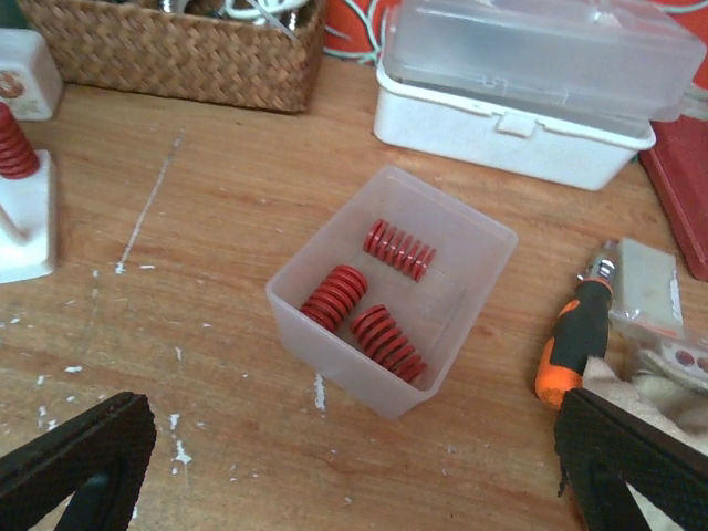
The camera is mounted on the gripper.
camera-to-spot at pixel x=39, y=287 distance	11.7 inches
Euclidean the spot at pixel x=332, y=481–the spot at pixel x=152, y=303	6.7 inches
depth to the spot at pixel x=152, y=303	11.9 inches
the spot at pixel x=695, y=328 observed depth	14.2 inches
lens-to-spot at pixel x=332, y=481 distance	9.9 inches
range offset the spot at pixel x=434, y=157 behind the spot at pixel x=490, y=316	4.2 inches
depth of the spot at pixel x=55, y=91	15.7 inches
